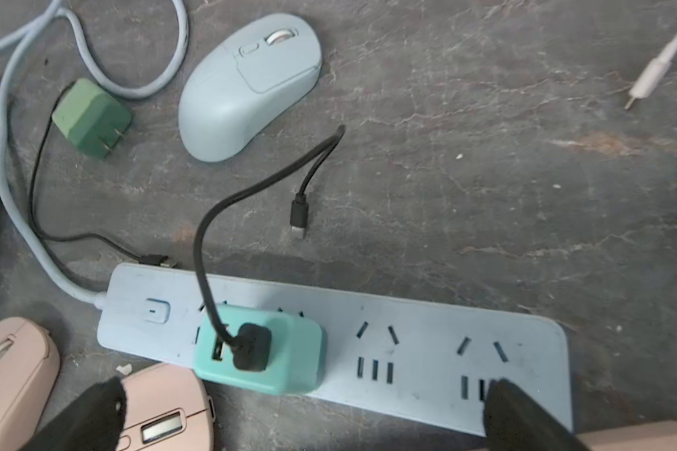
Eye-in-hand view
Q1. Within the camera frame, is the pale blue wireless mouse situated up or down from the teal plug block at column 293, row 375?
A1. up

Q2. Can you confirm whether the pale blue wireless mouse is wider than 3 centimetres?
A2. Yes.

Q3. So to get the teal plug block at column 293, row 375 to the pale blue wireless mouse, are we moving it closer to the camera or farther from the camera?
A3. farther

